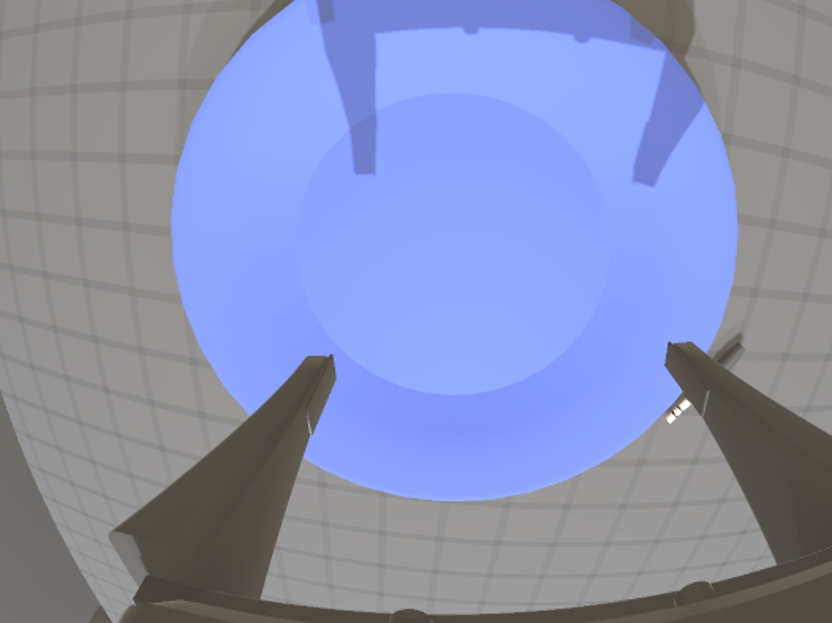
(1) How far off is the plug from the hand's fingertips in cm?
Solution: The fingertips are 12.8 cm from the plug.
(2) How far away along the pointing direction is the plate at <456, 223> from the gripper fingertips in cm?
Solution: 6.3 cm more.
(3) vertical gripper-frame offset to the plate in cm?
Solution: The plate is 2.3 cm up.
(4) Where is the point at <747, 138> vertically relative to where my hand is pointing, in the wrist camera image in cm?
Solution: Should be 6.0 cm up.
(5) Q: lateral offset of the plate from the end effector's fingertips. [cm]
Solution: 1.3 cm to the left, more or less.
